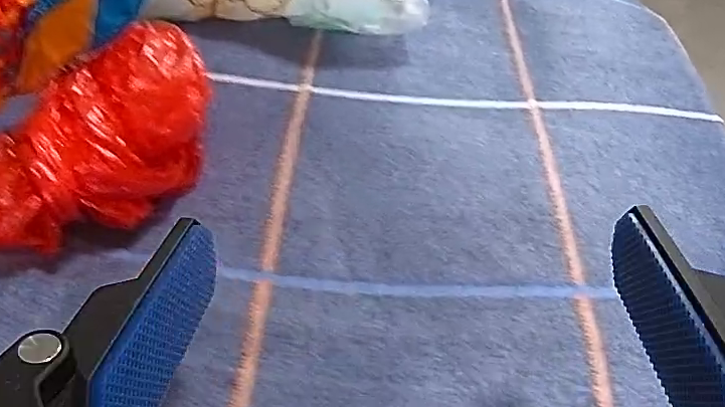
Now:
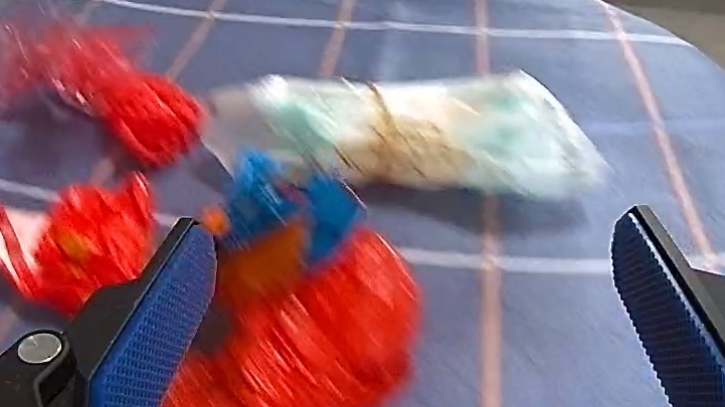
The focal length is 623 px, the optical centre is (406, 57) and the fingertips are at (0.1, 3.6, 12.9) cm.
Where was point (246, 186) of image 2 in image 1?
out of view
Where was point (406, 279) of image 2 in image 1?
[199, 71]
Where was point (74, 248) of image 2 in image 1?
out of view
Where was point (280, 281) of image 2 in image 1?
[76, 55]
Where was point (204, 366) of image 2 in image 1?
[8, 145]
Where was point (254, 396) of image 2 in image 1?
[38, 161]
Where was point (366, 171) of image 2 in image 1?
[197, 2]
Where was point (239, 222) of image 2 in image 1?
out of view
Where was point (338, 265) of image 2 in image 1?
[127, 41]
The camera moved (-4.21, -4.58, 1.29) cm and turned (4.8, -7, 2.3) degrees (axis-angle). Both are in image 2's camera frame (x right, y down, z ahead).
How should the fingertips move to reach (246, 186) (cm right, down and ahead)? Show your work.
Match in image 1: out of view, so can't triangulate
Depth ≈ 16.6 cm
Right of the camera ≈ -4.4 cm
Down from the camera ≈ 3.6 cm
From the fingertips = (right, down, depth) − fingertips = (-4.4, 3.6, 16.6) − (0.1, 3.6, 12.9) = (-4.5, 0.0, 3.7) cm
Between the fingers? no
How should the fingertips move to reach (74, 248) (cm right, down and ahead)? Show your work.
Match in image 1: out of view, so can't triangulate
Depth ≈ 19.7 cm
Right of the camera ≈ -12.1 cm
Down from the camera ≈ 7.0 cm
From the fingertips = (right, down, depth) − fingertips = (-12.1, 7.0, 19.7) − (0.1, 3.6, 12.9) = (-12.2, 3.4, 6.8) cm
Between the fingers? no
